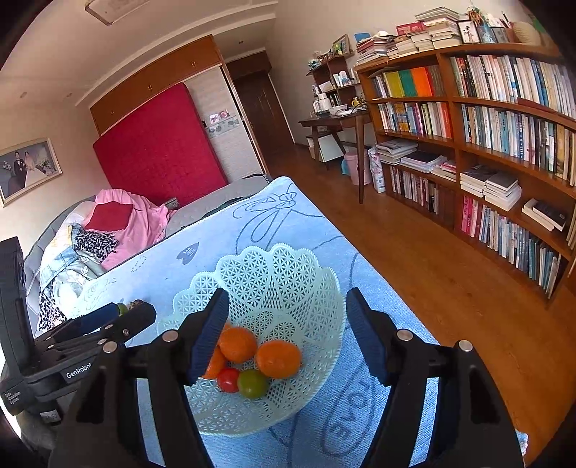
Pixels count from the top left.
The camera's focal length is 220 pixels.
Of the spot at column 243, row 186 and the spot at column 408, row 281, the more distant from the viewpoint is the spot at column 243, row 186.
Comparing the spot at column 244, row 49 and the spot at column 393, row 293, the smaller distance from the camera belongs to the spot at column 393, row 293.
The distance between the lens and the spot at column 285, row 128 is 512 cm.
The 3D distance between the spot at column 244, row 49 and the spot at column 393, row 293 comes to 518 cm.
